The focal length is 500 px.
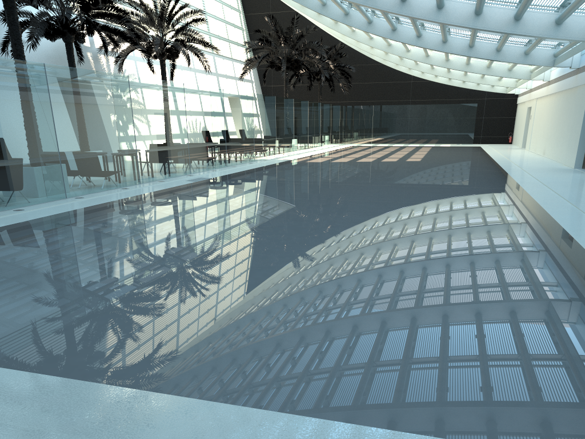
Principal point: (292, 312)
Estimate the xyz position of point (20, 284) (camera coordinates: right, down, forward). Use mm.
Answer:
(-2815, -289, 5162)

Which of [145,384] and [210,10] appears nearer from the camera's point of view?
[145,384]

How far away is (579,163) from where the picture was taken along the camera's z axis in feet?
54.3

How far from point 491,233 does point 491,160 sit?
1551 centimetres

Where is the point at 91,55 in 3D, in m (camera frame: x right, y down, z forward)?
(-8.39, -10.72, 20.82)

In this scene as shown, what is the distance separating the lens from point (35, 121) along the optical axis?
9.81m

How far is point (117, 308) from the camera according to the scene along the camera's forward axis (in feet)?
14.6

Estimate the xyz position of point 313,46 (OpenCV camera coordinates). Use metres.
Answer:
(1.13, -13.97, 26.21)

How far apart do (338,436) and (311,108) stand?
93.3 feet

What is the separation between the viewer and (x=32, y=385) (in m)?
3.13

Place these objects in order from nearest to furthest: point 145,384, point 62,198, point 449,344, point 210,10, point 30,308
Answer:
1. point 145,384
2. point 449,344
3. point 30,308
4. point 62,198
5. point 210,10

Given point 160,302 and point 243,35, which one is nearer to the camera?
point 160,302

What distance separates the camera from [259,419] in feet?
9.03

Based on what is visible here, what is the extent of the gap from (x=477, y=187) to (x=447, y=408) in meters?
11.0

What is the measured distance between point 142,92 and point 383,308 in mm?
11399

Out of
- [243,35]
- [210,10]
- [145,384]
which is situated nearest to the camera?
[145,384]

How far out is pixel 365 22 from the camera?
61.3 ft

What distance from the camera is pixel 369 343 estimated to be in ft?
12.2

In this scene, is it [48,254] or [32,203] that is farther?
[32,203]

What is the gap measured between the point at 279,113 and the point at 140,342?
21779 mm

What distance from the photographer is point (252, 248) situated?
259 inches

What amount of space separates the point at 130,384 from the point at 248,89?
37413mm

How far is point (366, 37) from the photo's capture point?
24.3 m
